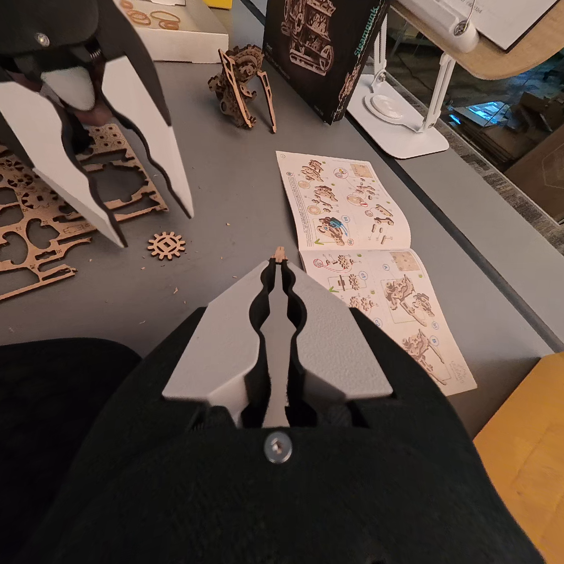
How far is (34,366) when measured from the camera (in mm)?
134

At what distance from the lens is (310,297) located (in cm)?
10.1

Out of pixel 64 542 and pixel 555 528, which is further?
pixel 555 528

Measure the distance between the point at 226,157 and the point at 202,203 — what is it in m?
0.079

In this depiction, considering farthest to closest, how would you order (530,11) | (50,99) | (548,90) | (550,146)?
(548,90)
(550,146)
(530,11)
(50,99)

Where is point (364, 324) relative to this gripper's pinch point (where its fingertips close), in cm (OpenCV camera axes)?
(3.2, 2.9, -6.6)

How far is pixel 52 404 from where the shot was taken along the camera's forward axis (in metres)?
0.129

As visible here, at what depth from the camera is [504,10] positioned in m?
0.222

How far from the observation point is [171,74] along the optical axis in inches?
12.74

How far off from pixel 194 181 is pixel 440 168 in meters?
0.383

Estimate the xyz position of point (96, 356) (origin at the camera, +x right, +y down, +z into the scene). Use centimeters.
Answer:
(-11.4, 4.6, 14.5)

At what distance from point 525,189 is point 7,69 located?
288.4 cm

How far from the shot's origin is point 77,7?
5.12 inches

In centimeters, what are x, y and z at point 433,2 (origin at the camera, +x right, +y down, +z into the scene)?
(15.8, -29.1, 24.7)

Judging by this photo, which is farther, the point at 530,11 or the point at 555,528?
the point at 530,11

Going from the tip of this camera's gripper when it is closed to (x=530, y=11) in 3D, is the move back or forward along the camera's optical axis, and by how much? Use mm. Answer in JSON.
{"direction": "forward", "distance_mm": 59}

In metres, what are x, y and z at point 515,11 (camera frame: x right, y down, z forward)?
(0.215, -0.249, 0.218)

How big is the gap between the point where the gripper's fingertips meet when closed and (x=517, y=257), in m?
0.368

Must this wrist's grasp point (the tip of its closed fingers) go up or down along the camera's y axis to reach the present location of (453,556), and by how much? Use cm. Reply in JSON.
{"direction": "down", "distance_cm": 5.6}

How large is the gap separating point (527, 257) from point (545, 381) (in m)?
0.208

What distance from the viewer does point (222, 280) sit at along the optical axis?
20.6cm

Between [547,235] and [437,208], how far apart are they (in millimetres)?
2259

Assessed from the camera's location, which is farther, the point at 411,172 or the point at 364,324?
the point at 411,172

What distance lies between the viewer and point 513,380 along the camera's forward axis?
0.760ft

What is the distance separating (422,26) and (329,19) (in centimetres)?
10.9

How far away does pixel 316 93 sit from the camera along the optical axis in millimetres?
351

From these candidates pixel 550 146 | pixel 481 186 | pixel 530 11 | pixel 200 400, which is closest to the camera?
pixel 200 400
